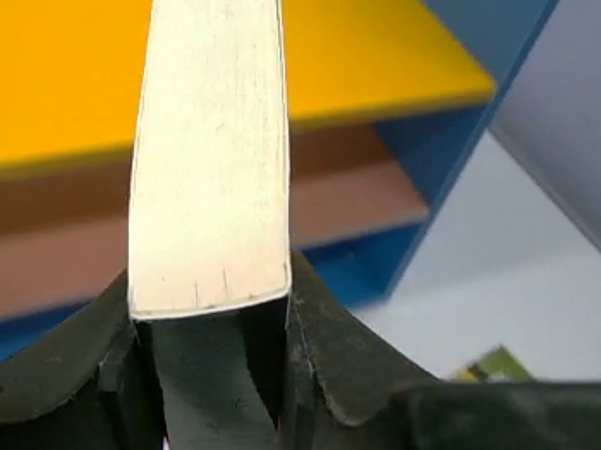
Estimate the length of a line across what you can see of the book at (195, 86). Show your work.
Actual size ≈ 2.5 cm
Opposite edges: (143, 86), (284, 86)
Size in the image = 284 − 143 = 141 px
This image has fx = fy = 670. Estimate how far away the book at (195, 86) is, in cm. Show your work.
Depth = focal length × actual size ÷ size in the image = 670 × 2.5 ÷ 141 = 11.9 cm
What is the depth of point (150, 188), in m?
0.112
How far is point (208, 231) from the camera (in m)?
0.109
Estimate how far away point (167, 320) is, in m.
0.106
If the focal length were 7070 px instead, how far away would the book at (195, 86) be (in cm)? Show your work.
Depth = focal length × actual size ÷ size in the image = 7070 × 2.5 ÷ 141 = 125.4 cm
